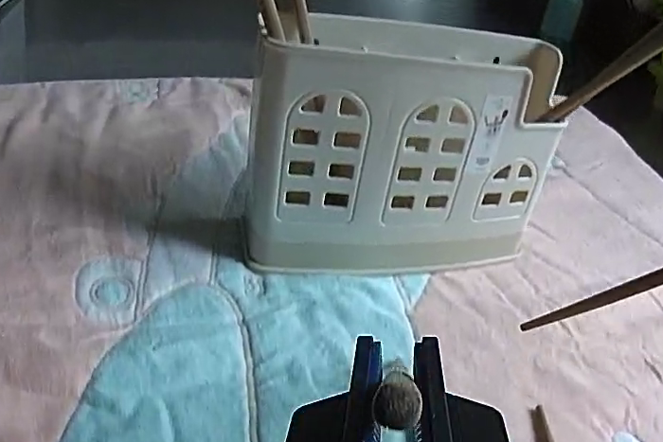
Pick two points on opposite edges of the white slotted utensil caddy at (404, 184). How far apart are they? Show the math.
Real size ≈ 15.7 cm
Edges: (400, 272), (413, 23)
Size in the image = √((413 − 400)² + (272 − 23)²) = 249 px
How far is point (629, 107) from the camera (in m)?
0.842
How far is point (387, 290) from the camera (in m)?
0.356
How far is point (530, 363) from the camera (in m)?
0.328
